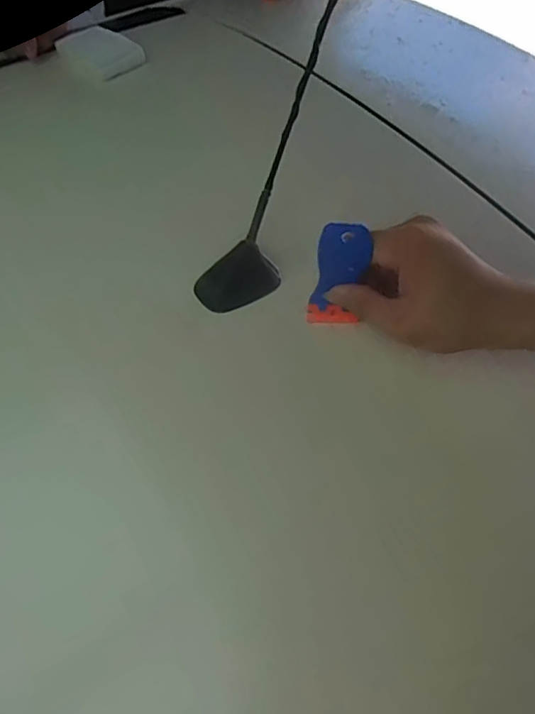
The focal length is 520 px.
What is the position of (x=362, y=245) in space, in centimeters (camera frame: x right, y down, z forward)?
(6.3, -7.4, 34.6)

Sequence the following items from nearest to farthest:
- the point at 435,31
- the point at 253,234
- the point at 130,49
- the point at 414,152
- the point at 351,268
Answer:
the point at 351,268 → the point at 253,234 → the point at 414,152 → the point at 130,49 → the point at 435,31

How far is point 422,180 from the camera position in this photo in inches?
19.66

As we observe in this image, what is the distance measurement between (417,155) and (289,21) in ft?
1.212

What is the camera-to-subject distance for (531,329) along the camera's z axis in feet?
1.074

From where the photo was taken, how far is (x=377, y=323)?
0.364 meters

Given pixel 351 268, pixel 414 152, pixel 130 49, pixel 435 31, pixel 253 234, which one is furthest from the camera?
pixel 435 31

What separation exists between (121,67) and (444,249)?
17.89 inches

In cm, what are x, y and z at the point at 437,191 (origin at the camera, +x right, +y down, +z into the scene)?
(16.0, -15.6, 49.2)

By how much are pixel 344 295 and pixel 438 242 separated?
0.243 feet

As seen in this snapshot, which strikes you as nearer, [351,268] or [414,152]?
[351,268]

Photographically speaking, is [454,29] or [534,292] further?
[454,29]

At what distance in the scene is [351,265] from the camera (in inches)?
14.19

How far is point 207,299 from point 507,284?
0.714 ft

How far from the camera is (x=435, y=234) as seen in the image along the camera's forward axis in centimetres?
33.8

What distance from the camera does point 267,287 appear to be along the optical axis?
1.393 ft

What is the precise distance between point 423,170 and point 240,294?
0.230m

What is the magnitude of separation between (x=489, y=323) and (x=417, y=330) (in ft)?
0.148

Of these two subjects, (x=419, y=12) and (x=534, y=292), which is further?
(x=419, y=12)

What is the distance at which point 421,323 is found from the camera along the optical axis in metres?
0.350

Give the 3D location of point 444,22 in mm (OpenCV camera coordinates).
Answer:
(228, -432, 675)

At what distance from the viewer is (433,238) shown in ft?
1.103

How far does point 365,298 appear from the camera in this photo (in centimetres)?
36.6
